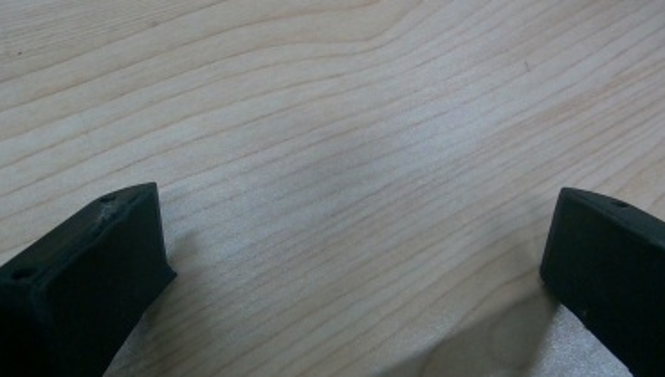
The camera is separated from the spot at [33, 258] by 2.2 in.
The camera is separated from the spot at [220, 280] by 3.7 in.
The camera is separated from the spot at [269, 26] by 5.1 in.
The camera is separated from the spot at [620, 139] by 4.6 in.
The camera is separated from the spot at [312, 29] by 5.1 in.
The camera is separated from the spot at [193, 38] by 5.0 in.
